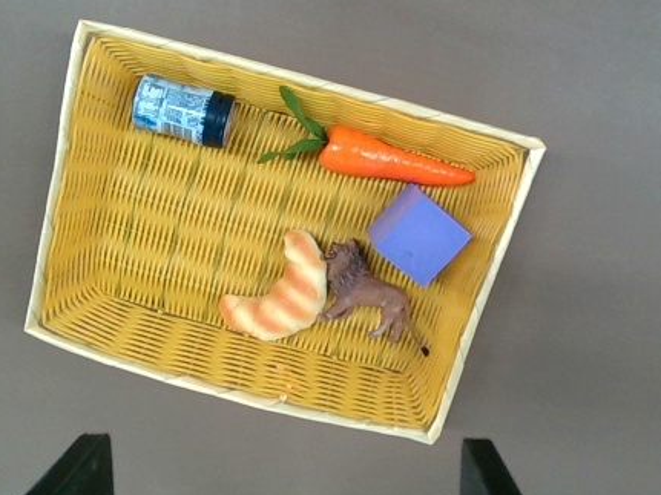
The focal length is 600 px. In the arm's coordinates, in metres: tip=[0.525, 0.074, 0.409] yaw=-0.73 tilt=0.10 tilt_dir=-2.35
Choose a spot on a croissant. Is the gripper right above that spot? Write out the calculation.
Croissant: pixel (275, 316)
Spot straight below the gripper: (318, 207)
Gap right in the image ≈ -0.040 m
Gap up in the image ≈ -0.096 m
Image right, in the arm's axes = (cos(yaw), sin(yaw)) = (cos(-0.73), sin(-0.73)) = (0.745, -0.667)
Image up, in the arm's axes = (-sin(yaw), cos(yaw)) = (0.667, 0.745)
Move = gap right × image right + gap up × image up = -0.040 × (0.745, -0.667) + (-0.096) × (0.667, 0.745) = (-0.094, -0.045) m
Target = tip + move = (0.525, 0.074) + (-0.094, -0.045) = (0.431, 0.029) m
Distance to move = √((-0.094)² + (-0.045)²) = 0.104 m
Lined up (within 0.02 m)? 0.104 ≥ 0.02, so no
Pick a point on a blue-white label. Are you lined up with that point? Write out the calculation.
Blue-white label: pixel (169, 109)
Spot straight below the gripper: (318, 207)
Gap right in the image ≈ -0.120 m
Gap up in the image ≈ 0.092 m
Image right, in the arm's axes = (cos(yaw), sin(yaw)) = (cos(-0.73), sin(-0.73)) = (0.745, -0.667)
Image up, in the arm's axes = (-sin(yaw), cos(yaw)) = (0.667, 0.745)
Move = gap right × image right + gap up × image up = -0.120 × (0.745, -0.667) + 0.092 × (0.667, 0.745) = (-0.028, 0.149) m
Target = tip + move = (0.525, 0.074) + (-0.028, 0.149) = (0.497, 0.223) m
Distance to move = √((-0.028)² + 0.149²) = 0.152 m
Lined up (within 0.02 m)? 0.152 ≥ 0.02, so no
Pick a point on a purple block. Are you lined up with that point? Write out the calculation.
Purple block: pixel (414, 233)
Spot straight below the gripper: (318, 207)
Gap right in the image ≈ 0.083 m
Gap up in the image ≈ -0.013 m
Image right, in the arm's axes = (cos(yaw), sin(yaw)) = (cos(-0.73), sin(-0.73)) = (0.745, -0.667)
Image up, in the arm's axes = (-sin(yaw), cos(yaw)) = (0.667, 0.745)
Move = gap right × image right + gap up × image up = 0.083 × (0.745, -0.667) + (-0.013) × (0.667, 0.745) = (0.053, -0.065) m
Target = tip + move = (0.525, 0.074) + (0.053, -0.065) = (0.578, 0.009) m
Distance to move = √(0.053² + (-0.065)²) = 0.084 m
Lined up (within 0.02 m)? 0.084 ≥ 0.02, so no
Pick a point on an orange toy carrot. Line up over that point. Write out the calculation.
Orange toy carrot: pixel (350, 152)
Spot straight below the gripper: (318, 207)
Gap right in the image ≈ 0.030 m
Gap up in the image ≈ 0.054 m
Image right, in the arm's axes = (cos(yaw), sin(yaw)) = (cos(-0.73), sin(-0.73)) = (0.745, -0.667)
Image up, in the arm's axes = (-sin(yaw), cos(yaw)) = (0.667, 0.745)
Move = gap right × image right + gap up × image up = 0.030 × (0.745, -0.667) + 0.054 × (0.667, 0.745) = (0.058, 0.020) m
Target = tip + move = (0.525, 0.074) + (0.058, 0.020) = (0.583, 0.094) m
Distance to move = √(0.058² + 0.020²) = 0.061 m
Lined up to begin with (within 0.02 m)? 0.061 ≥ 0.02, so no
